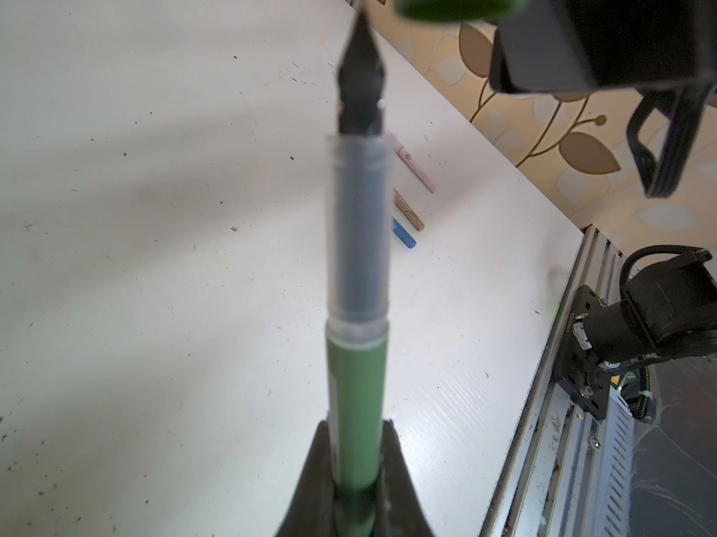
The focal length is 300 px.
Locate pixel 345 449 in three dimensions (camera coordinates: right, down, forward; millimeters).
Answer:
(-3, 37, 65)

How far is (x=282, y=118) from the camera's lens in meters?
0.385

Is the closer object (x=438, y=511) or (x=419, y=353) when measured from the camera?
(x=438, y=511)

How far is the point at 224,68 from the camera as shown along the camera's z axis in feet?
1.278

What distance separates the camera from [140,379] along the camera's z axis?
0.654 feet

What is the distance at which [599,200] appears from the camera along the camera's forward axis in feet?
1.954

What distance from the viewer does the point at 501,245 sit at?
447 millimetres

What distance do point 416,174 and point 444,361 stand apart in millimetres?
258

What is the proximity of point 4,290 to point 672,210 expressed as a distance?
2.855ft

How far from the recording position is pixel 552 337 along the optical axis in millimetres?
393

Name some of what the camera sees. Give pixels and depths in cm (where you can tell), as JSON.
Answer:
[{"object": "green pen", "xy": [356, 395]}, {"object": "table", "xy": [112, 233], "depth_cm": 23.7}]

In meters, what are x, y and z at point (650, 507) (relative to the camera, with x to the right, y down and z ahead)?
(0.307, 0.235, 0.318)

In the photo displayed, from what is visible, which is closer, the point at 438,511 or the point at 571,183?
the point at 438,511

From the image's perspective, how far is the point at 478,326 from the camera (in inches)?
13.75

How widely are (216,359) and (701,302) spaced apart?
45.3cm

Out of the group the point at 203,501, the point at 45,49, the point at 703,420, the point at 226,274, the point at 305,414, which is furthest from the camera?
the point at 703,420

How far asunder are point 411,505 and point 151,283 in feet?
0.792

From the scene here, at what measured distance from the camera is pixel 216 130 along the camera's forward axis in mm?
332
